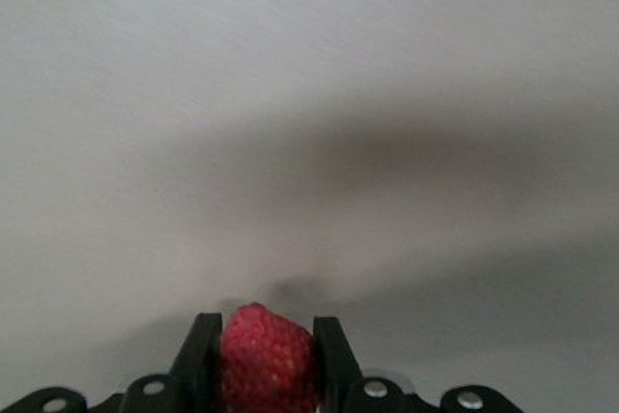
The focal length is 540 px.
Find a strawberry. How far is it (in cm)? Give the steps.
Pixel: (267, 399)
Edge pixels: (220, 373), (315, 378)
Apparent span = sqrt((315 - 220)**2 + (378 - 373)**2) = 95 px
Physical span ~ 2.4 cm
Depth = focal length * physical span / apparent span = 540 * 2.4 / 95 = 13.6 cm
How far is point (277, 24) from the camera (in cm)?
15.5
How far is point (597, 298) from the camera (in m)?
0.16
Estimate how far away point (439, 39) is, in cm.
15.1
